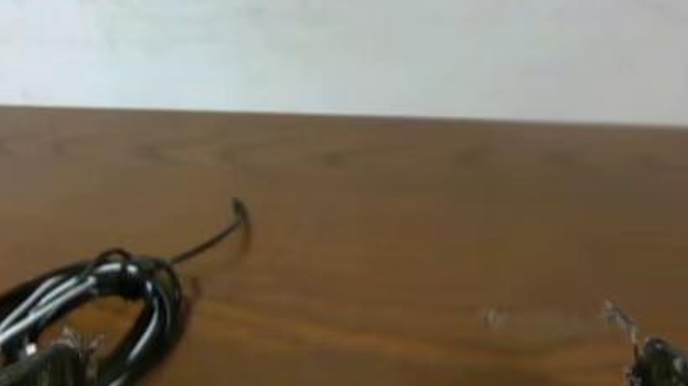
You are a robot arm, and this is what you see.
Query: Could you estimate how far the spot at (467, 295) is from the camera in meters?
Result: 0.373
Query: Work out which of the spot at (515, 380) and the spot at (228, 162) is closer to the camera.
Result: spot at (515, 380)
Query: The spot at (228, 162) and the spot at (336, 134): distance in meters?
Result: 0.121
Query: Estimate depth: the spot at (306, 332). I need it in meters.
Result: 0.352
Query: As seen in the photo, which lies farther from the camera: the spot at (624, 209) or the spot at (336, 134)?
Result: spot at (336, 134)
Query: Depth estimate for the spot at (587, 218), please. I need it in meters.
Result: 0.442
